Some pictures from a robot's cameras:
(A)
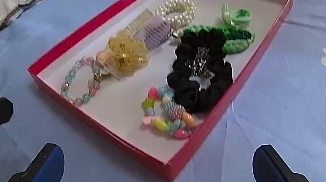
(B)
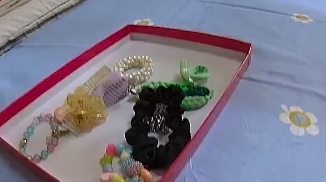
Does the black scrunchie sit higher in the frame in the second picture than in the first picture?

No

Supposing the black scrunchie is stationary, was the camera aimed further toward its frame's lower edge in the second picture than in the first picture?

No

